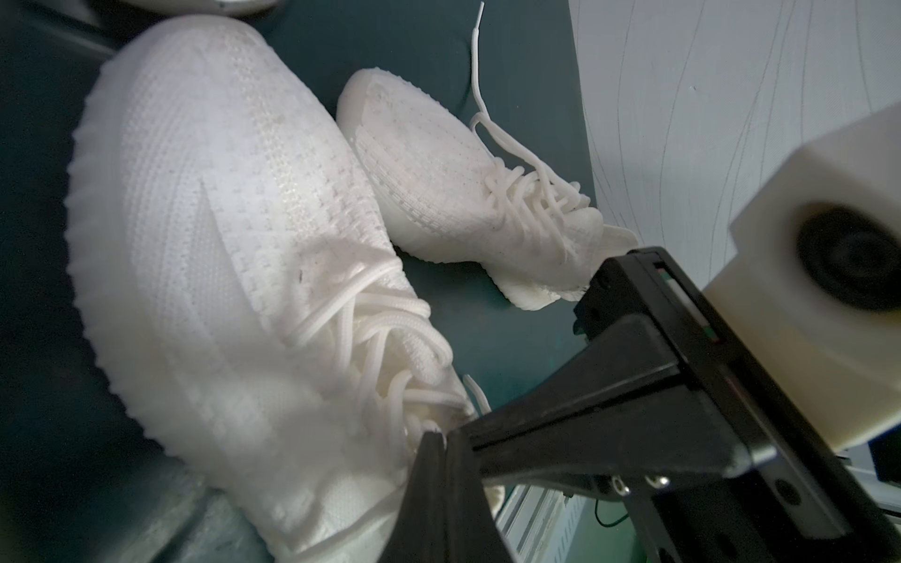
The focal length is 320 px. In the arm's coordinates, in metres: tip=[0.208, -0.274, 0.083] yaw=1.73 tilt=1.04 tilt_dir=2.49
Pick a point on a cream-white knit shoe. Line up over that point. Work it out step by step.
Cream-white knit shoe: at (464, 209)
Spot straight below the gripper: (413, 440)
Gap right in the picture ≈ 0.054 m
Gap up in the picture ≈ 0.094 m
Picture right, in the arm's axes = (cos(yaw), sin(yaw)) = (cos(1.73), sin(1.73)) = (-0.159, 0.987)
Picture up, in the arm's axes = (-sin(yaw), cos(yaw)) = (-0.987, -0.159)
Move = gap right × picture right + gap up × picture up = 0.054 × (-0.159, 0.987) + 0.094 × (-0.987, -0.159) = (-0.101, 0.038) m
New position = tip + move = (0.208, -0.274) + (-0.101, 0.038) = (0.107, -0.236) m
Distance to move = √((-0.101)² + 0.038²) = 0.108 m
Lined up already (within 0.02 m)? 0.108 ≥ 0.02, so no
